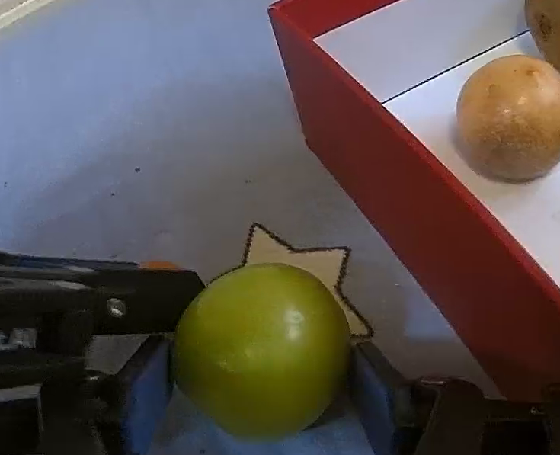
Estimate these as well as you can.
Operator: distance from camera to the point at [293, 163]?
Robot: The point at [293, 163] appears at a camera distance of 23 cm.
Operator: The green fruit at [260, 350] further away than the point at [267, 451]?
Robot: no
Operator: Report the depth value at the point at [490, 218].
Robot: From the lens, the point at [490, 218] is about 12 cm away.
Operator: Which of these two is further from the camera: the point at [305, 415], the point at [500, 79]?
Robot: Comparing the point at [500, 79] and the point at [305, 415], the more distant object is the point at [500, 79].
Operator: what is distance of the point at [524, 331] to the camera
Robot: In this image, the depth of the point at [524, 331] is roughly 12 cm.
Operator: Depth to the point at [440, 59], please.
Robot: The distance between the camera and the point at [440, 59] comes out to 23 cm.
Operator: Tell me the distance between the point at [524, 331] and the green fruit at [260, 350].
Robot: The distance from the point at [524, 331] to the green fruit at [260, 350] is 6 cm.
